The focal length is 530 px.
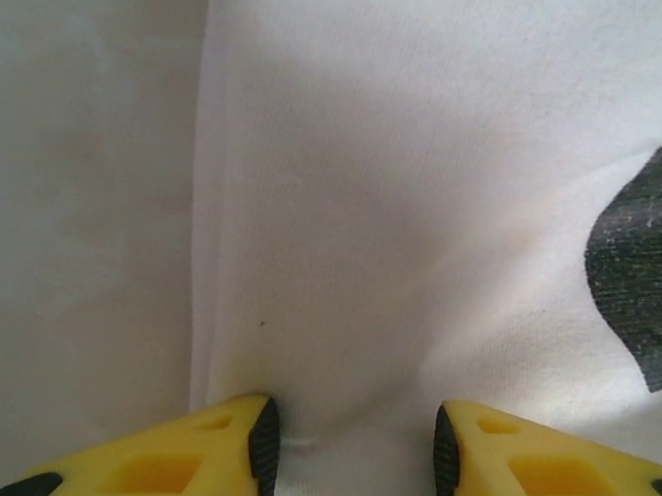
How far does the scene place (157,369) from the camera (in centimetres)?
9.3

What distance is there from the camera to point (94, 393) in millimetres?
89

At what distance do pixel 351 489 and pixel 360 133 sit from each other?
68mm

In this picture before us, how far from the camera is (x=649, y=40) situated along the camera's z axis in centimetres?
9.6

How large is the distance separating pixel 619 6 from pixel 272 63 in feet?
0.21

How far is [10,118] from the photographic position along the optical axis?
0.08 m

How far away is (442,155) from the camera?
0.10 metres

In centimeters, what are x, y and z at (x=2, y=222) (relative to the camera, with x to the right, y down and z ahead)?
(-4.9, -0.4, 8.0)

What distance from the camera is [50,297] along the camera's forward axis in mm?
84

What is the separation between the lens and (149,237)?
0.09 m

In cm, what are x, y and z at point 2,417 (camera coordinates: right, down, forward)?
(-5.1, 2.6, 8.3)

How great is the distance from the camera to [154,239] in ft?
0.29

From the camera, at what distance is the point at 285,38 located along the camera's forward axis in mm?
88

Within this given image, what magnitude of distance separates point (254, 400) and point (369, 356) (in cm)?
2.2

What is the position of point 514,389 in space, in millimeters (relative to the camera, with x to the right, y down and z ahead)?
(37, 28, 104)

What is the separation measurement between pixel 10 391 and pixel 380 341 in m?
0.06

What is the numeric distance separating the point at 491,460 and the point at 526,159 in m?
0.06

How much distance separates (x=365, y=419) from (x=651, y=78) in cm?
8.5
